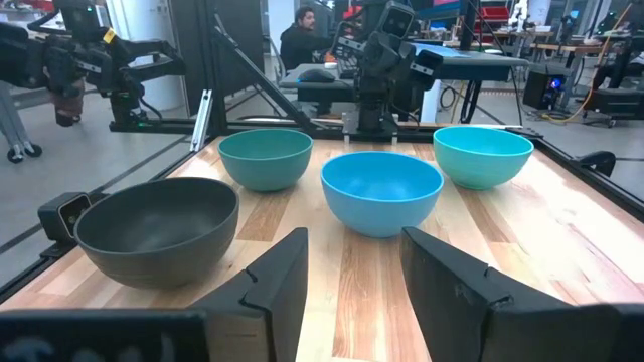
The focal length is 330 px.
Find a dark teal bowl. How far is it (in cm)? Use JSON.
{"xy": [272, 162], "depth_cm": 45.6}
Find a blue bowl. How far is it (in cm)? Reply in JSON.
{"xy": [383, 185], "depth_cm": 47.7}
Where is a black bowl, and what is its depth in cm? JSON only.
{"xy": [155, 234], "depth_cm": 36.6}
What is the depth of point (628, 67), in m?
4.515
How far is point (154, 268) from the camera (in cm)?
26.8
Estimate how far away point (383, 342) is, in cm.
27.5
